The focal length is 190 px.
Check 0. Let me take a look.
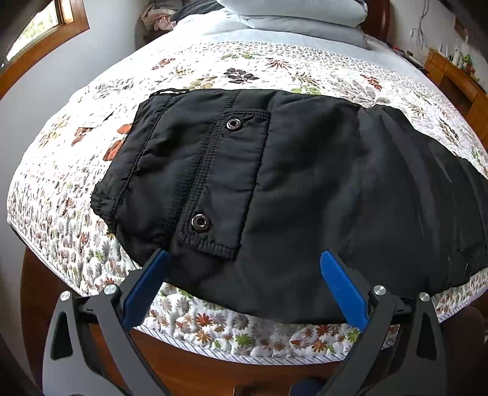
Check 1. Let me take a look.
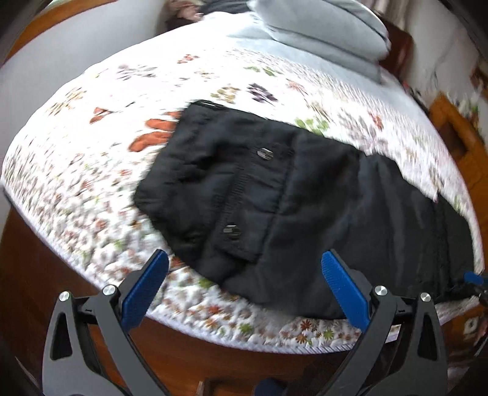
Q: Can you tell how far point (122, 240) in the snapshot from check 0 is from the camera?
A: 119 millimetres
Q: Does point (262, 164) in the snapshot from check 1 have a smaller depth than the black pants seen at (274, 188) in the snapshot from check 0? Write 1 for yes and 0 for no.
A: 0
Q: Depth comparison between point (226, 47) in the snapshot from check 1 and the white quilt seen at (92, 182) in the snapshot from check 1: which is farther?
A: Point (226, 47) in the snapshot from check 1
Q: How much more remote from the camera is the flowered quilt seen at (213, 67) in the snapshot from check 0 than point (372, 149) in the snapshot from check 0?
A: 218 millimetres
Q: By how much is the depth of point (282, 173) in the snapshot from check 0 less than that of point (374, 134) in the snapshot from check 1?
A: 249 millimetres
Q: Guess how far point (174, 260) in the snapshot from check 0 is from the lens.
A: 118 millimetres
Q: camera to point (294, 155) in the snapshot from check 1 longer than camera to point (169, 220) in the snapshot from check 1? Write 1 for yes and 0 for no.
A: 1
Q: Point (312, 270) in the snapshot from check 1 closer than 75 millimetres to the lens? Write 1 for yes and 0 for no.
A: 0
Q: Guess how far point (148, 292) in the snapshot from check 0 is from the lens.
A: 77 millimetres
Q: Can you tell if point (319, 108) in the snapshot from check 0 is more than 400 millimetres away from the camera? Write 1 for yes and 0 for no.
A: 0
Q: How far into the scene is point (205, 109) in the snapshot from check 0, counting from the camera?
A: 155 millimetres
